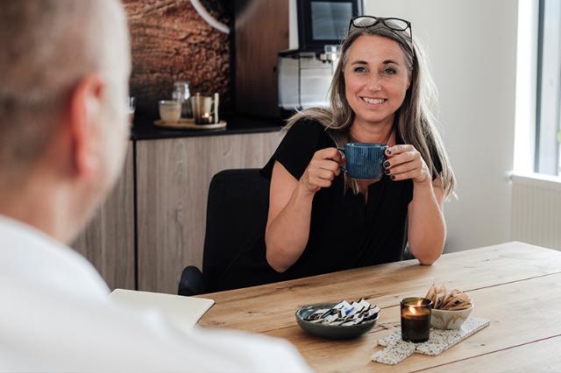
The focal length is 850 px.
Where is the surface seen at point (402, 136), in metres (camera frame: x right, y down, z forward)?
(0.35, -0.14, 2.42)

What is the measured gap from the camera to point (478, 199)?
14.2 feet

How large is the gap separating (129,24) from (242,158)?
2.93 ft

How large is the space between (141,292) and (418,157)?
78cm

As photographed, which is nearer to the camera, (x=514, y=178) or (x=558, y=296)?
(x=558, y=296)

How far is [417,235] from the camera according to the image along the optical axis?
7.30ft

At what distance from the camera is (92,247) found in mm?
3506

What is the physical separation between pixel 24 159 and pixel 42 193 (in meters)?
0.03

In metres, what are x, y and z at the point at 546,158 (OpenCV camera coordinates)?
(1.33, -0.14, 4.24)

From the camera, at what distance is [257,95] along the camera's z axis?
415cm

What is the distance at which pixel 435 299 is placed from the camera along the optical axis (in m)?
1.74

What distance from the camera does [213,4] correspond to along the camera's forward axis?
4219 mm

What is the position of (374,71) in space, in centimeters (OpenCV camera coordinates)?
(26, -32, 236)

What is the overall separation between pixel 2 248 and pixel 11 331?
6 cm

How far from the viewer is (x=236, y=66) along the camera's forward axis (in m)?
4.32

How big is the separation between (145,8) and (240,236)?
191 centimetres

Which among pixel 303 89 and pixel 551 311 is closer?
pixel 551 311

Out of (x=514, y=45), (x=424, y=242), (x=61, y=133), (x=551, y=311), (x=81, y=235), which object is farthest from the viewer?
(x=514, y=45)

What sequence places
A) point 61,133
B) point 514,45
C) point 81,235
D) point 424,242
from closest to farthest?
point 61,133, point 424,242, point 81,235, point 514,45

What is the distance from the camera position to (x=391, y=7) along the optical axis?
4.17 meters

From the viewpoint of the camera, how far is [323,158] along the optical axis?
212 centimetres

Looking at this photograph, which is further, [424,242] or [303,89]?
[303,89]

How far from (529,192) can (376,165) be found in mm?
2264
